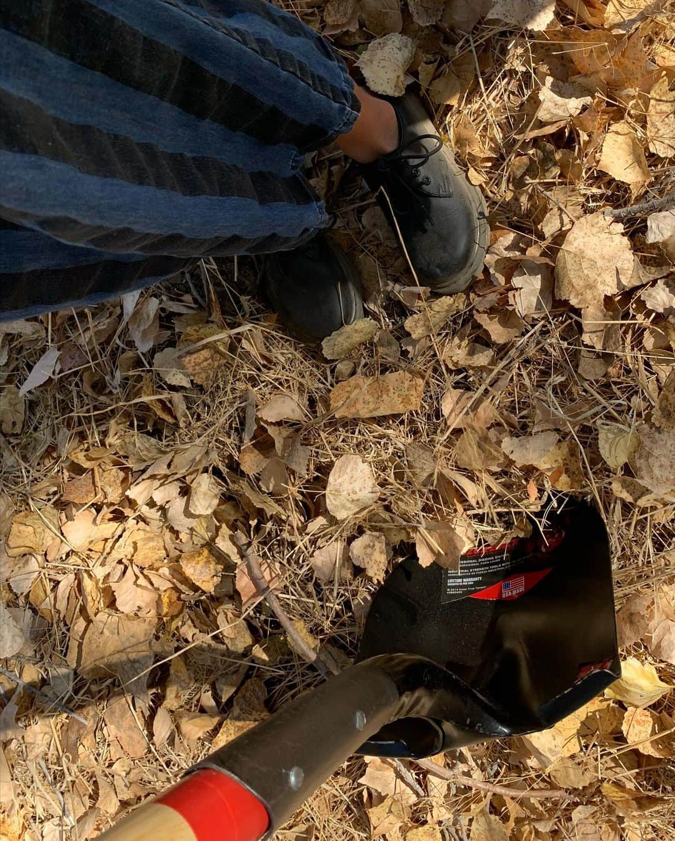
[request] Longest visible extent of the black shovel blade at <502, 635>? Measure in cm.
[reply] 31.5 cm
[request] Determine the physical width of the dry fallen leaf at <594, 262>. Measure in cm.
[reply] 9.1 cm
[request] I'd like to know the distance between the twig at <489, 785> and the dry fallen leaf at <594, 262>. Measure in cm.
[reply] 55.3 cm
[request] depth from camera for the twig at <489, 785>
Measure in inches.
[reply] 36.1 in
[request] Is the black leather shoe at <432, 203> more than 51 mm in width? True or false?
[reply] true
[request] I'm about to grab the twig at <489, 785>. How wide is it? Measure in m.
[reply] 0.009 m
